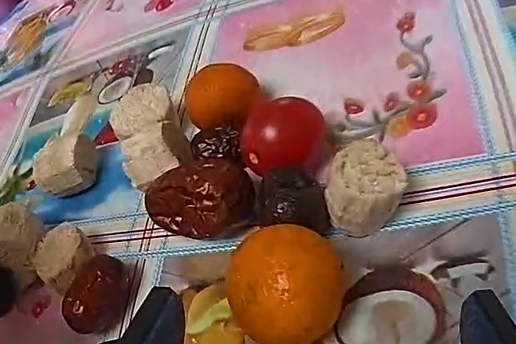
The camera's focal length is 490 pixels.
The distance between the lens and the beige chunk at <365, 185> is 145 millimetres.
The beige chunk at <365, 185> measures 23 millimetres across.
